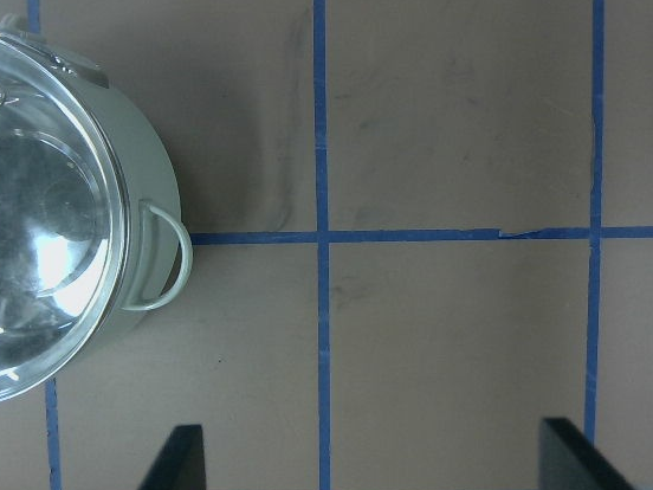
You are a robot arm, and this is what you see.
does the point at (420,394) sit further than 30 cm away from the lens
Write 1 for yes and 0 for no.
1
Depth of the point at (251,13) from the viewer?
About 45.5 cm from the camera.
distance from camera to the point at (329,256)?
It's about 47.7 cm away.
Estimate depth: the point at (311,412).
It's 49.2 cm away.
